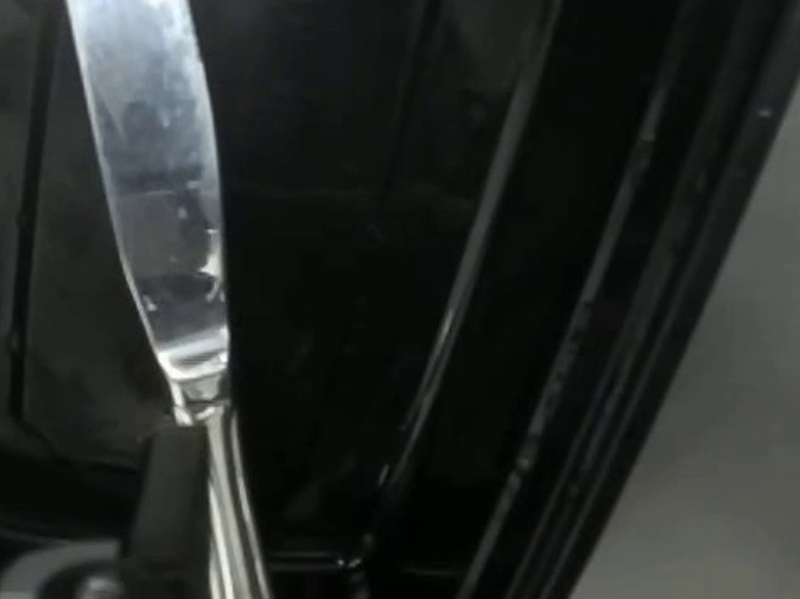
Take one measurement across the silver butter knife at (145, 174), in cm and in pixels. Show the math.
Actual span ≈ 1.9 cm
Opposite edges: (103, 185), (216, 158)
Apparent span = √((216 - 103)² + (185 - 158)²) = 116 px
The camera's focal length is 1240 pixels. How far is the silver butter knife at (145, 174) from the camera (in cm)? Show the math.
Distance from the camera = focal length × actual span / apparent span = 1240 × 1.9 / 116 = 20.3 cm
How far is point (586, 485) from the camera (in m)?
0.22
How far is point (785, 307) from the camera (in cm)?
25.9
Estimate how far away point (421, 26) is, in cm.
21.8
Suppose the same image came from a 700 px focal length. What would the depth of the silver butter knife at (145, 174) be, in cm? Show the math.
Distance from the camera = focal length × actual span / apparent span = 700 × 1.9 / 116 = 11.5 cm
